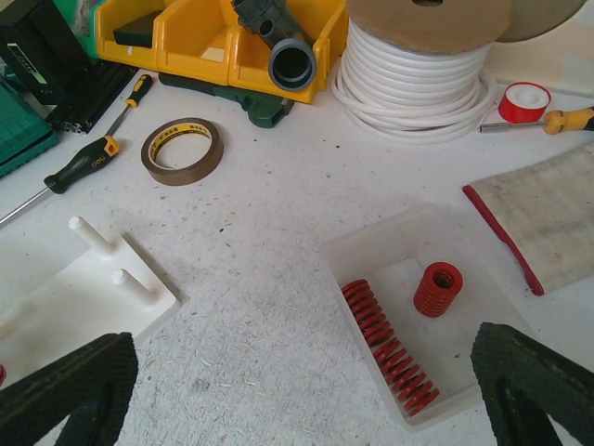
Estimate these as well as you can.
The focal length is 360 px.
Question: What's the approach-axis offset to the long red spring at <388, 348> from the fingertips? I need it in inches. Roughly is fine. Answer in JSON.
Answer: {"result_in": 5}

Question: The long red spring at <388, 348>, left of the hand or right of it? Answer in JSON.
Answer: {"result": "right"}

